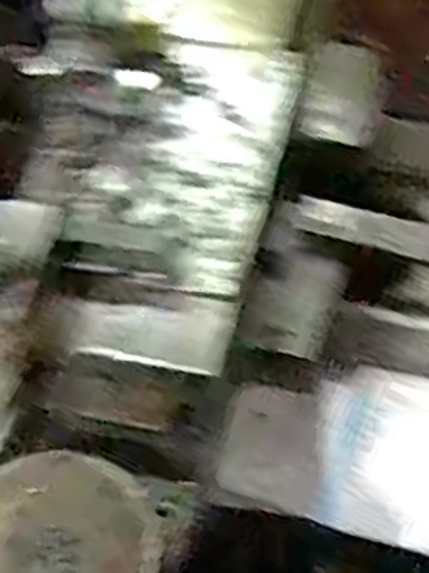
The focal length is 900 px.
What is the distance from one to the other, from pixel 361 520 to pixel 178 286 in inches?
9.13

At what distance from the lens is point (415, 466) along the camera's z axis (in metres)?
0.56

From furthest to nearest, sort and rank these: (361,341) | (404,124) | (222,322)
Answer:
(404,124), (361,341), (222,322)

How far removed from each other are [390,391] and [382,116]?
16.7 cm

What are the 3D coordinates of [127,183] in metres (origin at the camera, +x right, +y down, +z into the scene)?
(-0.043, -0.051, 0.465)

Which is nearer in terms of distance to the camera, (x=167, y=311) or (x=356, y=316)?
(x=167, y=311)

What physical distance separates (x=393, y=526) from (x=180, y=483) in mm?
187

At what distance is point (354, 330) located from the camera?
480mm

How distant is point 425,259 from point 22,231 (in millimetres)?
210

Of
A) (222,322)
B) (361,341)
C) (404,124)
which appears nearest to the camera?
(222,322)

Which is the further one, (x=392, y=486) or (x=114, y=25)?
(x=392, y=486)

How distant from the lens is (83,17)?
453 millimetres

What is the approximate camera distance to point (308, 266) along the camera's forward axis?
0.48m

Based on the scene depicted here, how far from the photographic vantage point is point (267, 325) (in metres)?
0.47

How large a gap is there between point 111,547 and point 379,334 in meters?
0.18

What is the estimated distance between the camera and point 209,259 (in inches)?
16.80

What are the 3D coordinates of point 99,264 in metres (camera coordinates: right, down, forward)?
(-0.052, -0.009, 0.422)

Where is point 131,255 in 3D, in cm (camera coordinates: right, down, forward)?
(-3.7, -1.4, 42.1)

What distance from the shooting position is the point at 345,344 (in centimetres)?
47.5

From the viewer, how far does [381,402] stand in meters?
0.56

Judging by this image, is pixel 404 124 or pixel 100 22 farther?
pixel 404 124

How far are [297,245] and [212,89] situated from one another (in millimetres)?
91

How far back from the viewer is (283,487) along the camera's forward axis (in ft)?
1.98
